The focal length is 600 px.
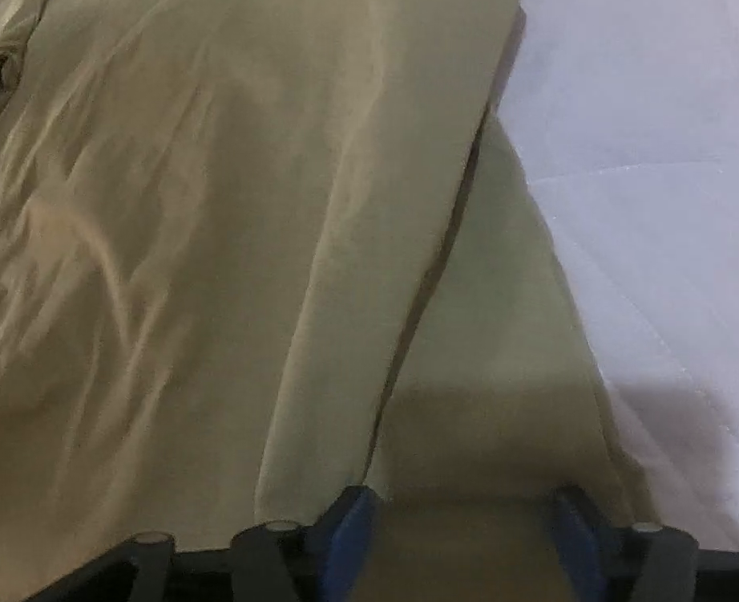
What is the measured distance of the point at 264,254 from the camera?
0.190 m

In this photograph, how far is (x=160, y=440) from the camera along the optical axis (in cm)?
18.2

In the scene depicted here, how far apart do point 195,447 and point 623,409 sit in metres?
0.130

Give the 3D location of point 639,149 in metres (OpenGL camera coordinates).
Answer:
(0.088, 0.053, -0.183)

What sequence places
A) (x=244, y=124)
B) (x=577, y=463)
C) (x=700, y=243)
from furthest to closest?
(x=244, y=124)
(x=700, y=243)
(x=577, y=463)

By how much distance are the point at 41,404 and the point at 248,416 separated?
94 millimetres

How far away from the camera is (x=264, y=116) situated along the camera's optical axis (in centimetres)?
20.4

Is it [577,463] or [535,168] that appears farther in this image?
[535,168]

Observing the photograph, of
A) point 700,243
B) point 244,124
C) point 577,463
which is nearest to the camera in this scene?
point 577,463

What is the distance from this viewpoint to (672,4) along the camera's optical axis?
20.5 centimetres

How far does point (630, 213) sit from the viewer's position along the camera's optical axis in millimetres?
175

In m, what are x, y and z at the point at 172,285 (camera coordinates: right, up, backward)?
(-0.066, 0.006, -0.193)

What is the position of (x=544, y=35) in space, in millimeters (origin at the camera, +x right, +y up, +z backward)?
(64, 106, -212)

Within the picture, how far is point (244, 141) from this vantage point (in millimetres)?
203

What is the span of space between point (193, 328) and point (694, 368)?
155mm

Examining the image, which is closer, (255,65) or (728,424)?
(728,424)

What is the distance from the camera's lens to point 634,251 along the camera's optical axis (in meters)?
0.170

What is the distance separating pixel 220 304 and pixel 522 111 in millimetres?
121

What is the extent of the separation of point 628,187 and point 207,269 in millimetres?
140

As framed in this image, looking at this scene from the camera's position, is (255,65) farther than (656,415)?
Yes

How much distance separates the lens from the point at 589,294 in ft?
0.556

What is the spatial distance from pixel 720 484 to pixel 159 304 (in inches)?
7.18

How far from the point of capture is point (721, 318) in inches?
6.10
